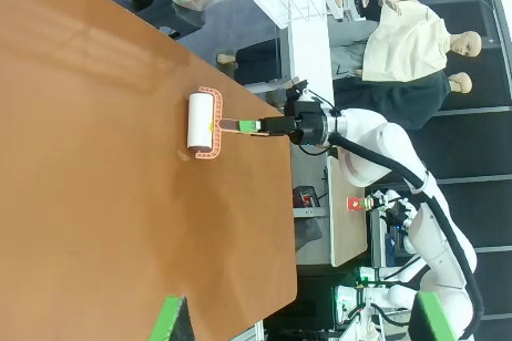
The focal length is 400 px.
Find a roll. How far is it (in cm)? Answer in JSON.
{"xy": [200, 137], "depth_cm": 70.2}
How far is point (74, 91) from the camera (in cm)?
44.5
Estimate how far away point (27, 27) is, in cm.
36.0
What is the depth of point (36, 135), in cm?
38.5
